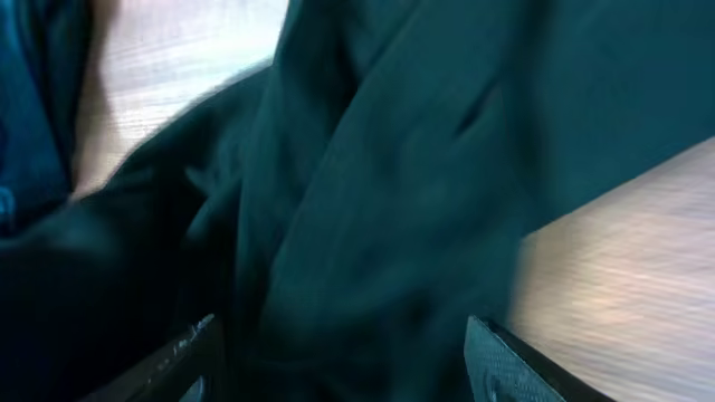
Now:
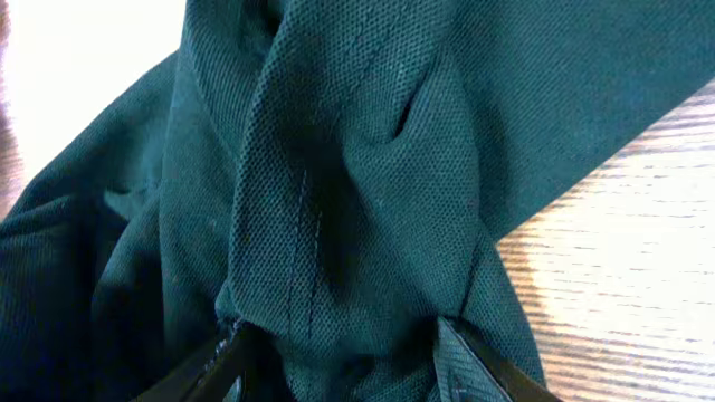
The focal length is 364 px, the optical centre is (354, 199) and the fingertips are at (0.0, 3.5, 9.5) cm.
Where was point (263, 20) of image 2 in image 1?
[335, 58]
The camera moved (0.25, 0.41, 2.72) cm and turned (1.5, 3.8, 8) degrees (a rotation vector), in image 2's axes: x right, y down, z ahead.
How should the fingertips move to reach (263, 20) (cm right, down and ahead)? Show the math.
In image 1: (335, 58)
Lens distortion: small
With the camera's turn undone = (335, 58) rotated by (-1.5, -3.8, -8) degrees = (292, 73)
Parallax in y = 73 - 20 = 53 px
Pixels from centre = 73 - 199 = -126 px
Depth = (focal length * move down - pixels from centre * move ahead) / parallax = (364 * 0.41 - (-126) * 2.72) / 53 = (149.24 - (-342.72)) / 53 = 491.96 / 53 = 9.3 cm
Right of the camera = (x - centre x) * depth / focal length = (263 - 354) * 9.3 / 364 = -2.3 cm
Down from the camera = (y - centre y) * depth / focal length = (20 - 199) * 9.3 / 364 = -4.6 cm
From the fingertips = (right, down, depth) - fingertips = (-2.3, -4.6, 9.3) - (0.0, 3.5, 9.5) = (-2.3, -8.1, -0.2) cm
Is that point where the fingertips would close? no
